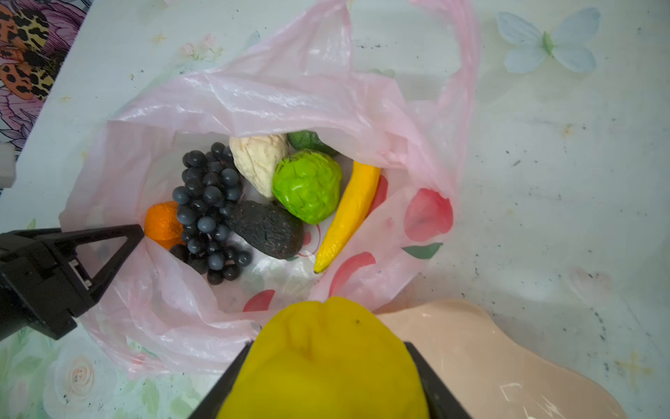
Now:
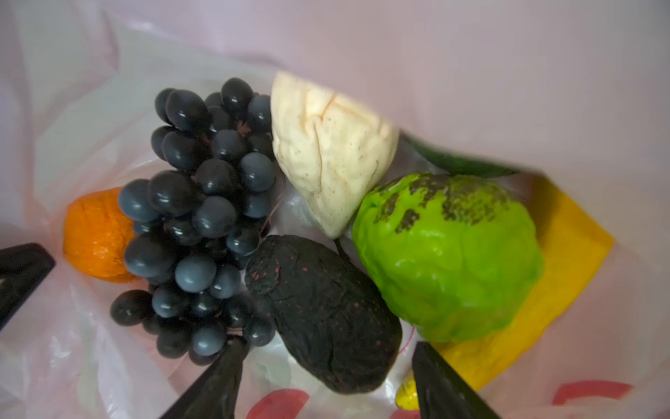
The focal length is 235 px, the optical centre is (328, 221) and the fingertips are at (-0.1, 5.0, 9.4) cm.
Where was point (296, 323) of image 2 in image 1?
[252, 225]
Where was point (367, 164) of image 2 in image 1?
[271, 158]
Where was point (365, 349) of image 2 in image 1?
[279, 227]
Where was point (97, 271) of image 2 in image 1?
[160, 237]
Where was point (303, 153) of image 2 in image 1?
[243, 159]
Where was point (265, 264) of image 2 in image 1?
[236, 210]
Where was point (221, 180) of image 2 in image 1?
[214, 180]
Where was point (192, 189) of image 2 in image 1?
[202, 184]
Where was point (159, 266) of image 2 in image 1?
[190, 219]
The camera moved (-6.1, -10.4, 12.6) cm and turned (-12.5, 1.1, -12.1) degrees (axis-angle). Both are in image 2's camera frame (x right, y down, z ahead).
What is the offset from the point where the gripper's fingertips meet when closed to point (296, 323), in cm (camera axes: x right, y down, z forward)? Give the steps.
Same point in image 1: (252, 225)
Lens distortion: small
Corrected for the turn = (252, 225) rotated by (12.5, -1.1, 12.1) degrees = (251, 156)
Shift in y = 156 - 323 = -167 px
Pixels from centre = 156 - 221 = -65 px
Depth = (focal length * move down - pixels from centre * move ahead) / shift = (235 * (-10.4) - (-65) * 12.6) / (-167) = (-2444 - (-819)) / (-167) = -1625 / (-167) = 9.7 cm
Right of the camera: about -1.3 cm
Down from the camera: about 3.9 cm
Offset = (right, down, depth) - fingertips = (-1.3, 3.9, 9.7) - (-0.1, 5.0, 9.4) = (-1.2, -1.1, 0.3) cm
Between the fingers? maybe
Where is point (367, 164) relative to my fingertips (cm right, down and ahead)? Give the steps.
Same point in image 1: (271, 158)
Lens distortion: small
Corrected for the turn = (271, 158) rotated by (12.5, -1.1, 12.1) degrees = (282, 86)
Shift in x = 282 - 367 = -85 px
Pixels from centre = 282 - 328 = -46 px
Depth = (focal length * move right - pixels from centre * move ahead) / shift = (235 * (-6.1) - (-46) * 12.6) / (-85) = (-1433.5 - (-579.6)) / (-85) = -853.9 / (-85) = 10.0 cm
Right of the camera = (x - centre x) * depth / focal length = (367 - 328) * 10.0 / 235 = 1.7 cm
Down from the camera = (y - centre y) * depth / focal length = (164 - 221) * 10.0 / 235 = -2.4 cm
Offset = (right, down, depth) - fingertips = (1.7, -2.4, 10.0) - (-0.1, 5.0, 9.4) = (1.8, -7.4, 0.6) cm
Between the fingers? no
